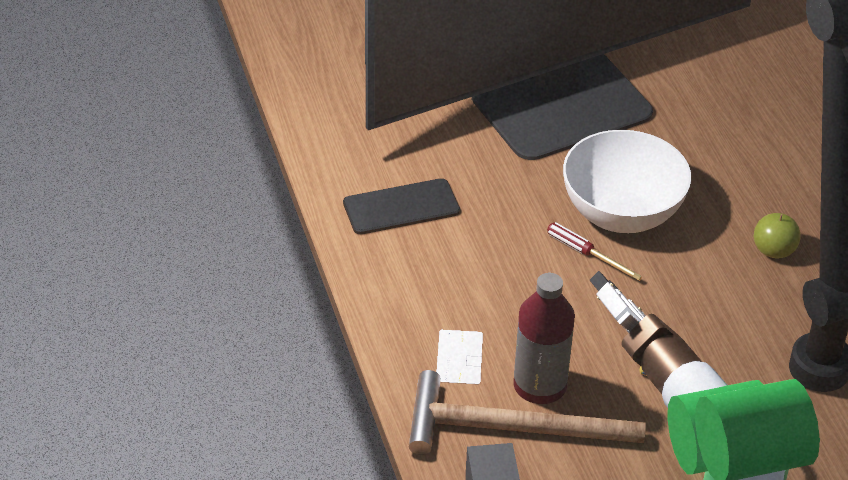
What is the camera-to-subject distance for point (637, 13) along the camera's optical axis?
8.495ft

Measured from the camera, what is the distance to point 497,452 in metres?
2.126

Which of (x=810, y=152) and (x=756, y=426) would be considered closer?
(x=756, y=426)

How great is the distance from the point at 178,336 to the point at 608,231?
40.18 inches

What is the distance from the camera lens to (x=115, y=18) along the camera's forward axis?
12.607 ft

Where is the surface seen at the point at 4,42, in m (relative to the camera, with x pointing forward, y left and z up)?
(3.780, 0.849, 0.400)

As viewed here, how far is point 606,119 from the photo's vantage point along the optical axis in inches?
102.85

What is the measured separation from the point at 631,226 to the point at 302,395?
90.7 centimetres

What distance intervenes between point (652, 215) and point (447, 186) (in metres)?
0.289

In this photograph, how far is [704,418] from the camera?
1.610 meters

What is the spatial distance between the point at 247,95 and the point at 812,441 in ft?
7.380

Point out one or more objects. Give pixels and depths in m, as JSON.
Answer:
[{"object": "phone", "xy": [401, 206], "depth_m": 2.481}, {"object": "monitor", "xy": [518, 62], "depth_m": 2.539}]

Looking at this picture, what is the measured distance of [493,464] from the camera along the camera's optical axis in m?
2.114

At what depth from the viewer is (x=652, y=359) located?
6.037ft

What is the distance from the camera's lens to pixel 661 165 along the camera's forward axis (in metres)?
2.505

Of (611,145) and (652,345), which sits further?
(611,145)

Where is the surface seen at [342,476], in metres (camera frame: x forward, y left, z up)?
(3.010, 0.131, -0.381)

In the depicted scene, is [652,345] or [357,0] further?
[357,0]
